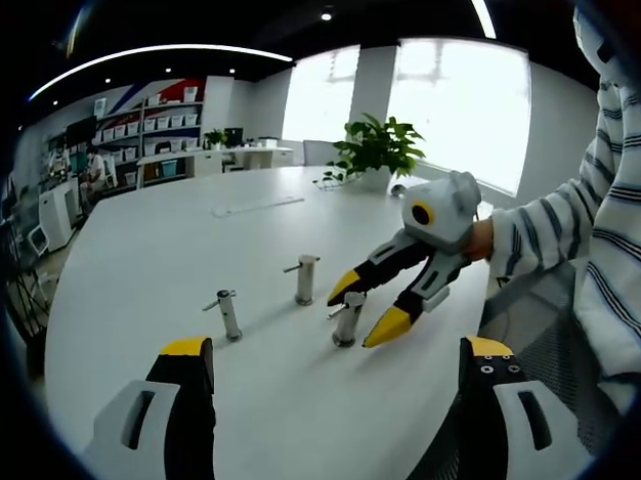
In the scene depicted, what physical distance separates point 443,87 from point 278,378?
9.463 feet

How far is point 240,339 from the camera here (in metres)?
0.21

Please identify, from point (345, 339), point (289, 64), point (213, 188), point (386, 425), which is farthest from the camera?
point (289, 64)

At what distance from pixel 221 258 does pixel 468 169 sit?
2501mm

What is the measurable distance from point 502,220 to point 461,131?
2.40 meters

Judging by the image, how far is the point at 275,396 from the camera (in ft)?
0.51

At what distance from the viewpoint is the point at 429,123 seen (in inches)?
80.75

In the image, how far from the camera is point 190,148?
11.187 ft

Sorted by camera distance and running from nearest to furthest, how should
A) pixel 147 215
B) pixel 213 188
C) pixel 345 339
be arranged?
pixel 345 339 < pixel 147 215 < pixel 213 188

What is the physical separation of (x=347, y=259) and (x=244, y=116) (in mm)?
5648

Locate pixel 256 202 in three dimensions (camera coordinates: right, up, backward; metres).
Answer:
(-0.193, 0.114, -0.627)

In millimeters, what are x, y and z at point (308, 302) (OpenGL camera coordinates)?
(-16, -81, -273)

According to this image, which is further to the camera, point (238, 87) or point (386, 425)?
point (238, 87)

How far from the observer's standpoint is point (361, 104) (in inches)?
100.82

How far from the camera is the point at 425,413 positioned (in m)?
0.14

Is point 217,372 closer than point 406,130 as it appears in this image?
Yes

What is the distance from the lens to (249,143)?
336.2cm

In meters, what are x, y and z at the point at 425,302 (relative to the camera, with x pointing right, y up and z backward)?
(0.101, -0.060, -0.186)

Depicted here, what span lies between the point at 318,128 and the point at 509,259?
3.70 m

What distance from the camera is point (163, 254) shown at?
327mm

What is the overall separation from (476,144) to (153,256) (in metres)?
2.66

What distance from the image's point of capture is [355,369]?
0.19m

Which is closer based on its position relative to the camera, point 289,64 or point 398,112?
point 398,112
